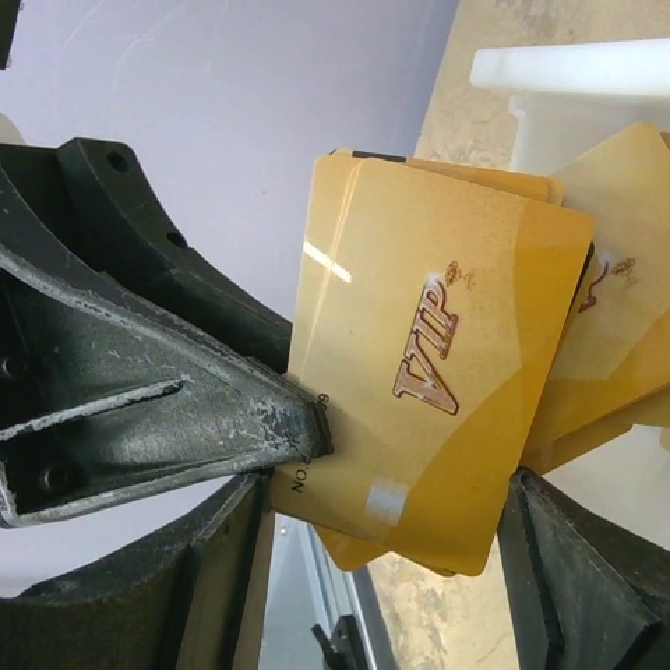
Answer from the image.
Measure the gap from the fingertips to the gold card at (426,359). In m, please.
0.038
